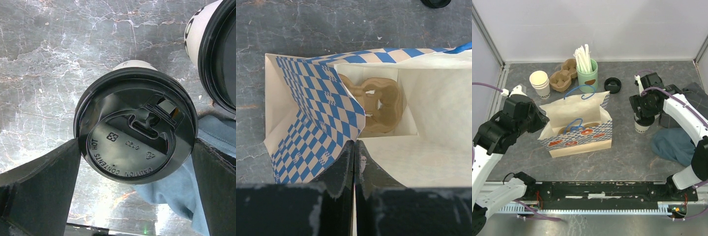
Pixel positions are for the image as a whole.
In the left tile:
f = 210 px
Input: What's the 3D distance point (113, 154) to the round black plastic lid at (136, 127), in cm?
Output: 2.5
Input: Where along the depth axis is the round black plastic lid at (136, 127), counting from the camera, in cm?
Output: 13.8
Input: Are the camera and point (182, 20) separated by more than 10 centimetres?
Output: Yes
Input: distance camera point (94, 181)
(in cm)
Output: 31.9
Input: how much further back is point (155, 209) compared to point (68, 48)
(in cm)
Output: 10.8
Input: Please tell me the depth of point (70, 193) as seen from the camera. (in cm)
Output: 12.8
